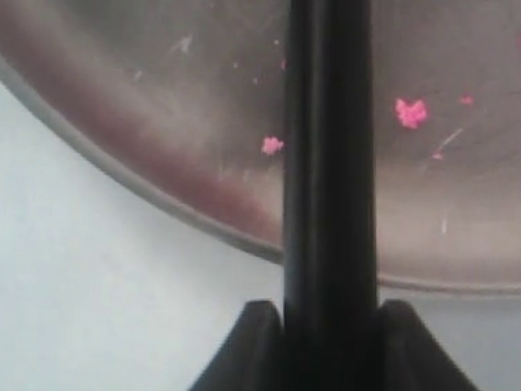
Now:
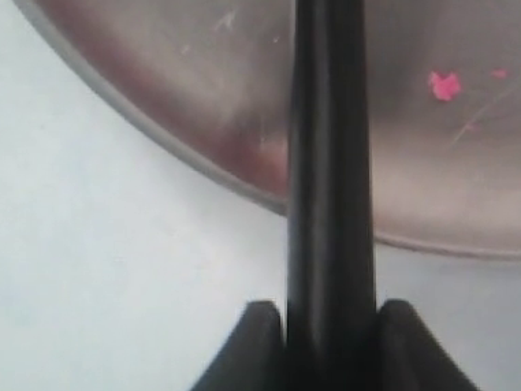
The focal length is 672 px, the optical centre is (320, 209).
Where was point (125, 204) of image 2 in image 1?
[67, 240]
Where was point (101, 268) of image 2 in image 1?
[41, 311]
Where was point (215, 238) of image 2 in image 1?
[166, 276]
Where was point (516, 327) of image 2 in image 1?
[487, 367]
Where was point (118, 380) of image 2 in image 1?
out of view
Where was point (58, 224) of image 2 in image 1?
out of view
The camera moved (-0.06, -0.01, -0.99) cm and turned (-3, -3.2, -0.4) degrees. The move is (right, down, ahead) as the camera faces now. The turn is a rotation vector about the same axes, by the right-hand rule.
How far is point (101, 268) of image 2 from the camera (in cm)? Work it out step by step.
Match in image 1: (41, 311)
Lens distortion: small
With the camera's turn undone = (41, 311) rotated by (3, 3.2, 0.4) degrees = (85, 272)
Parallax in x = 85 - 101 = -16 px
Pixels from centre = 85 - 320 = -235 px
Depth = (focal length × move right - pixels from centre × move ahead) / parallax = (672 × (-0.06) - (-235) × (-0.99)) / (-16) = (-40.32 - 232.65) / (-16) = -272.97 / (-16) = 17.1 cm
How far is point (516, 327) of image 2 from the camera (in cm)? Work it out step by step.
Match in image 1: (487, 367)
Lens distortion: small
With the camera's turn undone = (487, 367) rotated by (3, 3.2, 0.4) degrees = (524, 334)
Parallax in x = 524 - 516 = 8 px, too small to triangulate
Depth ≈ 17.6 cm
